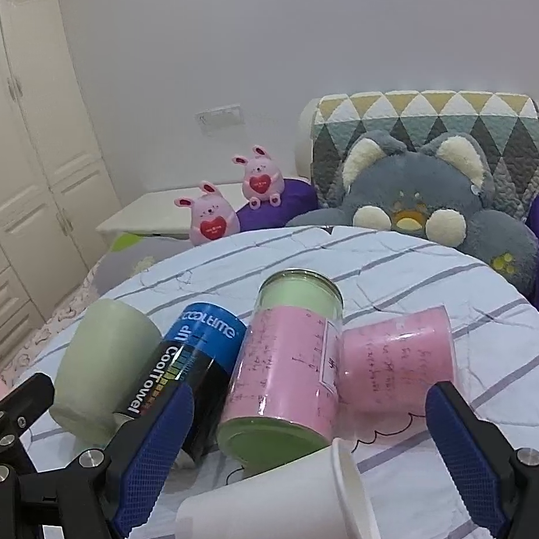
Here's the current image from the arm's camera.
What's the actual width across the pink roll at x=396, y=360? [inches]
2.6 in.
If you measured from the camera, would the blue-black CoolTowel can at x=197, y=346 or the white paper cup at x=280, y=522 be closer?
The white paper cup.
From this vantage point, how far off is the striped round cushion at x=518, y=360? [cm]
23.0 cm.
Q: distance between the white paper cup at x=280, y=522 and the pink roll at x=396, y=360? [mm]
112 mm.
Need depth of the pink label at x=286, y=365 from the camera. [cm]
19.4 cm.
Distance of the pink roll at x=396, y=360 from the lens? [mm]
199 mm.
